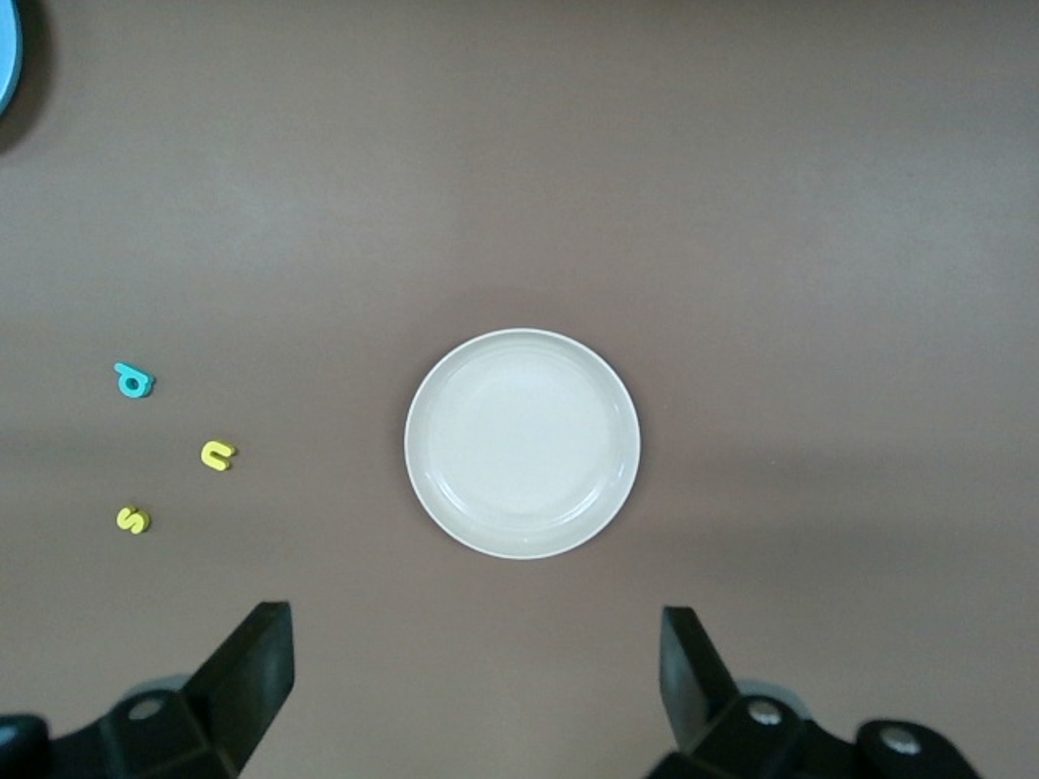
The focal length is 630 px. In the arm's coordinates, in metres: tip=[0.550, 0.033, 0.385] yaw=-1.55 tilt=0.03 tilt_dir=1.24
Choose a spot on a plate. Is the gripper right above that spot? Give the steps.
Plate: pixel (521, 434)
Where the gripper would land: (519, 414)
Error right in the picture ~ 0.003 m
Error up in the picture ~ -0.017 m
Picture right, in the arm's axes = (cos(yaw), sin(yaw)) = (cos(-1.55), sin(-1.55)) = (0.021, -1.000)
Picture up, in the arm's axes = (-sin(yaw), cos(yaw)) = (1.000, 0.021)
Move = error right * picture right + error up * picture up = 0.003 * (0.021, -1.000) + (-0.017) * (1.000, 0.021) = (-0.017, -0.003) m
Goal = tip + move = (0.550, 0.033) + (-0.017, -0.003) = (0.533, 0.030) m
Distance to move = sqrt((-0.017)**2 + (-0.003)**2) = 0.017 m
Lined up (within 0.02 m)? 0.017 < 0.02, so yes
